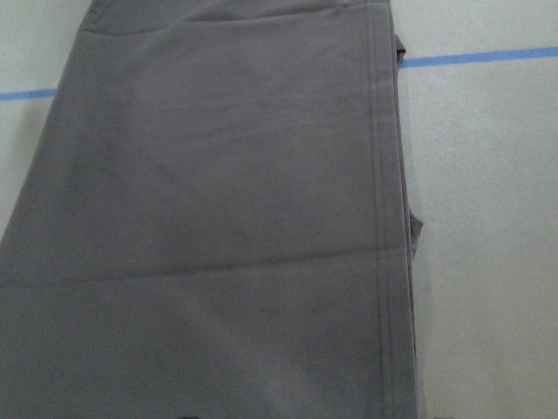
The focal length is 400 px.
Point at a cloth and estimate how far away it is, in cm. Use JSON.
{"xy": [207, 242], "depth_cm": 32.3}
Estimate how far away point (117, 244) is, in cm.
33.9
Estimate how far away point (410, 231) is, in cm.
30.2
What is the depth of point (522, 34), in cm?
35.7
